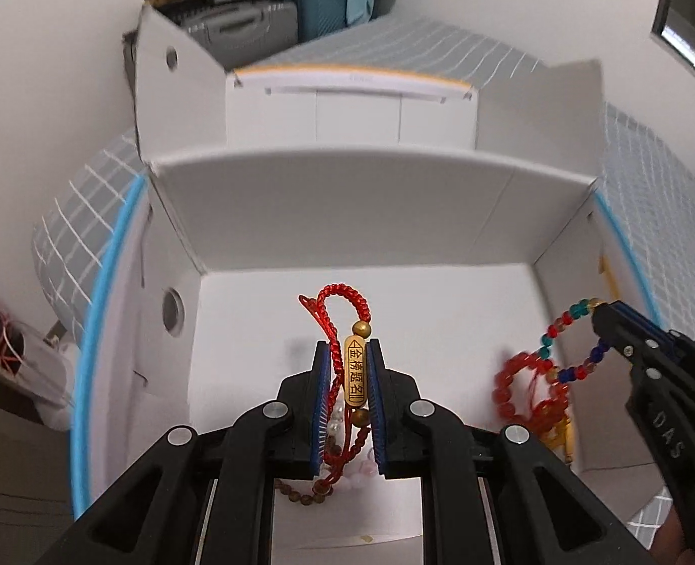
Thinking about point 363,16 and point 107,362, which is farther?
point 363,16

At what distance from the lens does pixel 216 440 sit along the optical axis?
6.8 cm

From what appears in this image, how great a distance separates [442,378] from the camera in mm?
223

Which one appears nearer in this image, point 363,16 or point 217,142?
point 217,142

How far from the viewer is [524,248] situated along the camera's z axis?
0.261 meters

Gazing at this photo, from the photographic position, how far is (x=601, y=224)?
7.23 inches

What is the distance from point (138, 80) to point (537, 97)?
0.360m

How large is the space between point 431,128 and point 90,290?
1.487 ft

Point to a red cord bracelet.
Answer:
(355,376)

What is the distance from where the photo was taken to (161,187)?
162 mm

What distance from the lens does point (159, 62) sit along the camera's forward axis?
145mm

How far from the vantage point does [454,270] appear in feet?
0.901

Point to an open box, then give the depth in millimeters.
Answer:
(348,210), 206 millimeters

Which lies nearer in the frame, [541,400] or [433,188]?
[433,188]

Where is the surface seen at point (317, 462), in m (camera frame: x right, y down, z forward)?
(-0.007, 0.041, 0.062)

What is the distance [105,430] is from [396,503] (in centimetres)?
18.4

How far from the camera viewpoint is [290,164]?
0.551 ft

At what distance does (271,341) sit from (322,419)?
0.156 metres

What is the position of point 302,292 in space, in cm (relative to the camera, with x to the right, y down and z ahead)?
(-3.6, 0.8, 25.0)

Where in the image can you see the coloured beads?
[561,326]
